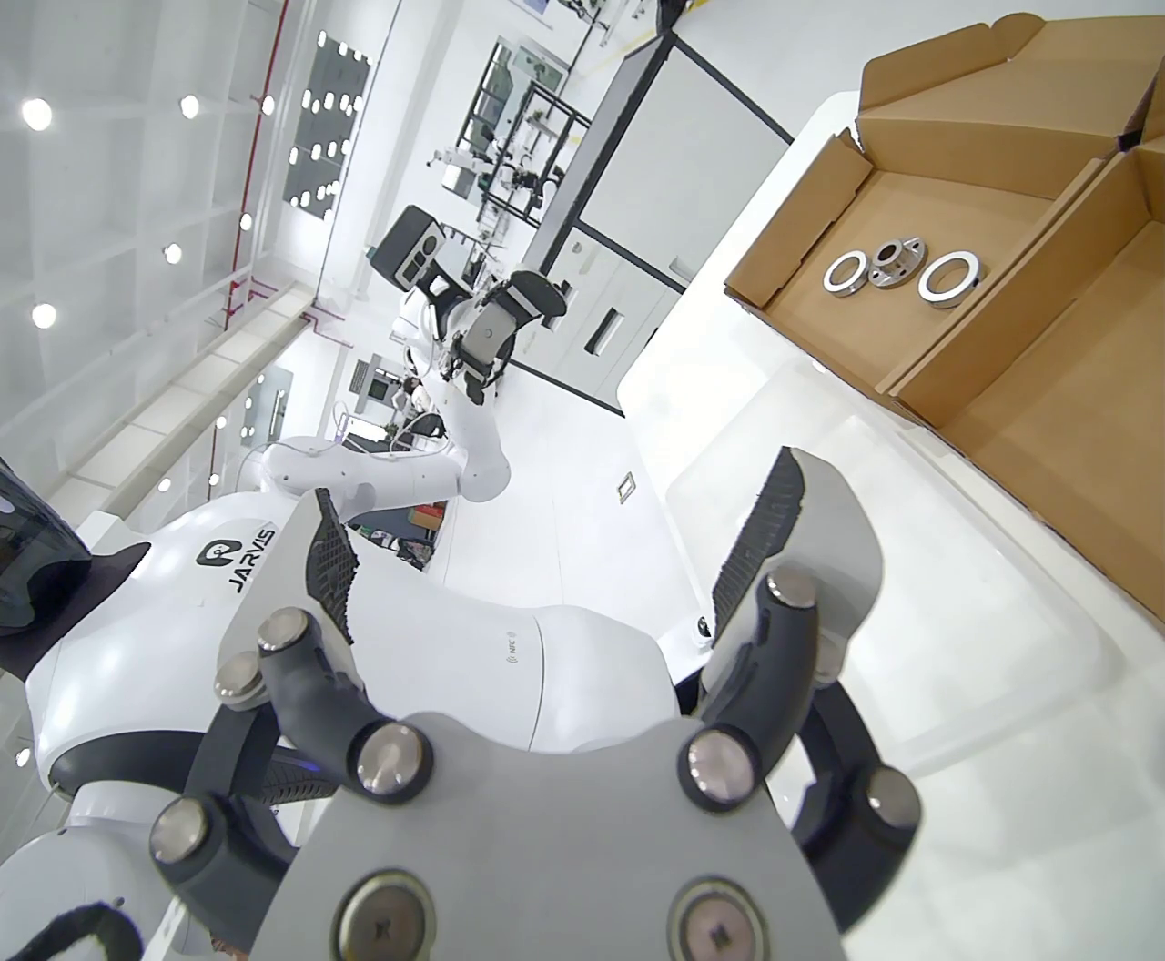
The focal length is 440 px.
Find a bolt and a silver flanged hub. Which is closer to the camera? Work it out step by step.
Bolt: pixel (179, 829), depth ≈ 5.7 cm
Silver flanged hub: pixel (899, 258), depth ≈ 41.1 cm
Compare the depths: 5.7 < 41.1
Closer to the camera: bolt
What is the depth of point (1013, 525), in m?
0.28
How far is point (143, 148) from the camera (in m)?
3.71
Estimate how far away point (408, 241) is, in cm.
37.9
